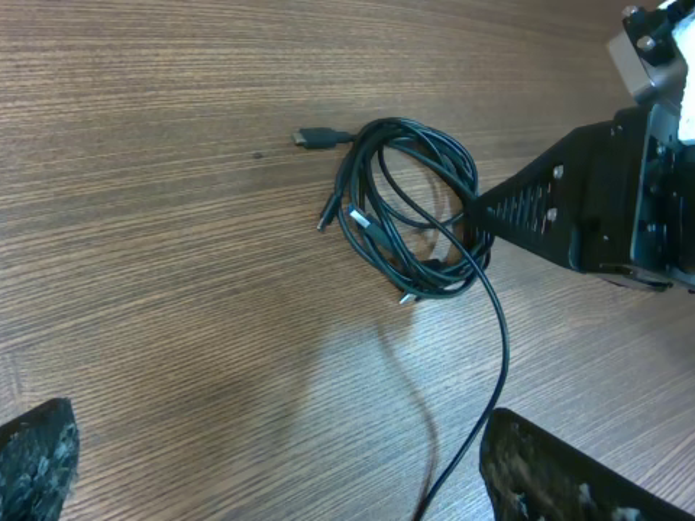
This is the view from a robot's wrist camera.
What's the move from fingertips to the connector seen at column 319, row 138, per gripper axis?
Go 0.8 inches right, 0.5 inches up and 8.9 inches forward.

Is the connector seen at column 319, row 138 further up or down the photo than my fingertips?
The connector seen at column 319, row 138 is further up in the photo.

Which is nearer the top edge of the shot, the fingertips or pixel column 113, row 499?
The fingertips are nearer the top of the shot than pixel column 113, row 499.

